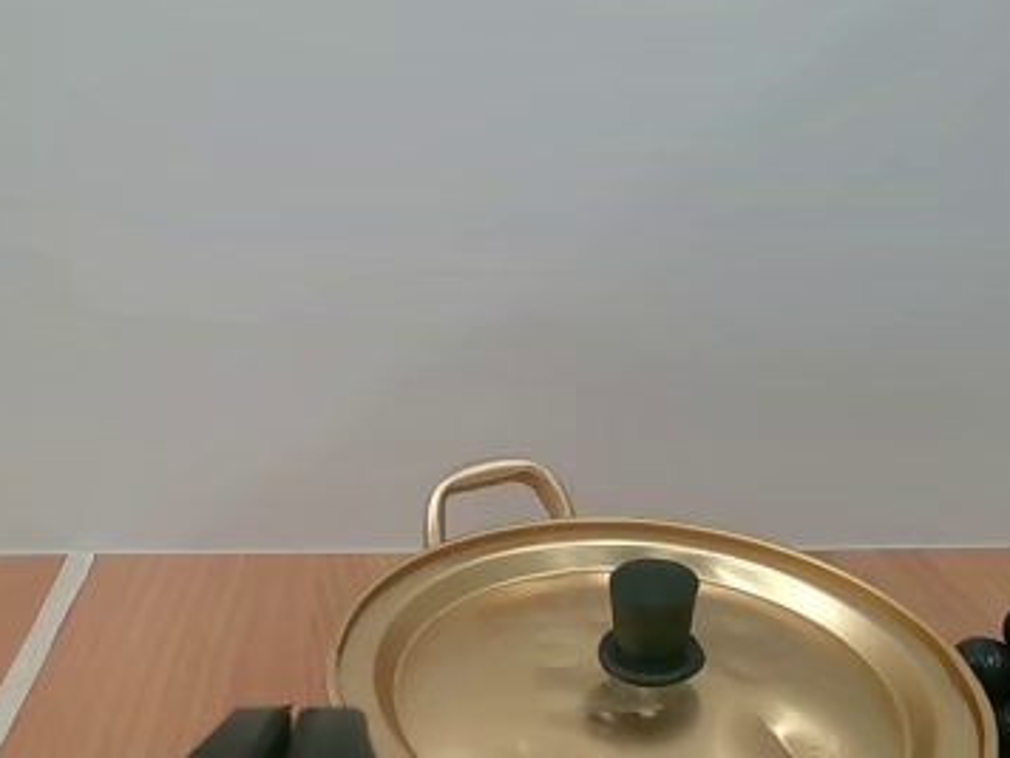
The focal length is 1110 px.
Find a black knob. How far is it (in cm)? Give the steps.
Location: (656, 623)
Endpoints: (652, 560), (652, 685)
Apparent span = 685 - 560 = 125 px
True span ~ 3.2 cm
Depth = focal length * true span / apparent span = 1110 * 3.2 / 125 = 28.4 cm
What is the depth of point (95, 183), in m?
0.434
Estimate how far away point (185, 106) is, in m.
0.421
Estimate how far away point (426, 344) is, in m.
0.464
